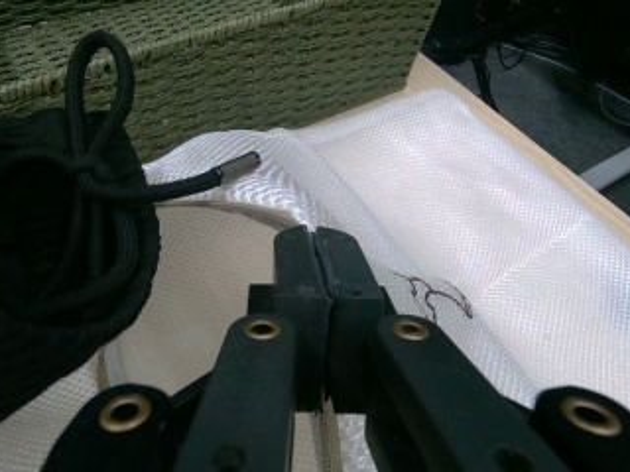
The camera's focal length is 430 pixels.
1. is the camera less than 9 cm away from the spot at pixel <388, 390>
Yes
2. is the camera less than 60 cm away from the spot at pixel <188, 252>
Yes
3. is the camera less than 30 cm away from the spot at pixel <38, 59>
No
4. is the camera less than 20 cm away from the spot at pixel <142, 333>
No
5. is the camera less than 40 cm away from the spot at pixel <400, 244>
Yes
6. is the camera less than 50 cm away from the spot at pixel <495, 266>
Yes
